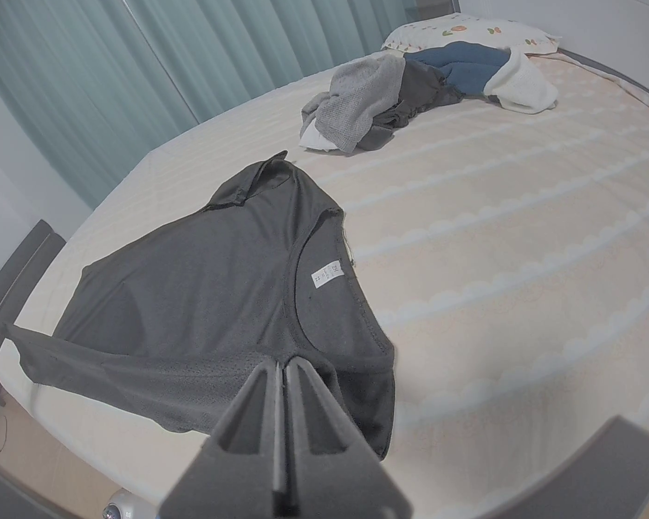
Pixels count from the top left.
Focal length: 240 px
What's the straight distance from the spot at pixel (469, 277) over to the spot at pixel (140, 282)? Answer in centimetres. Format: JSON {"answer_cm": 44}
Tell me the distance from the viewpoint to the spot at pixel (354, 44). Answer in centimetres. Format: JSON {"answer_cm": 112}
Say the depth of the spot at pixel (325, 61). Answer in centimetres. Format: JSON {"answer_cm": 118}
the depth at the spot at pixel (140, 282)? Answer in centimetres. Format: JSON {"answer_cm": 32}
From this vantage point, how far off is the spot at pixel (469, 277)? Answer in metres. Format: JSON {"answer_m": 0.20}
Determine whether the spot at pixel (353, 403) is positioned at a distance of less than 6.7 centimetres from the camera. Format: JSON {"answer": false}
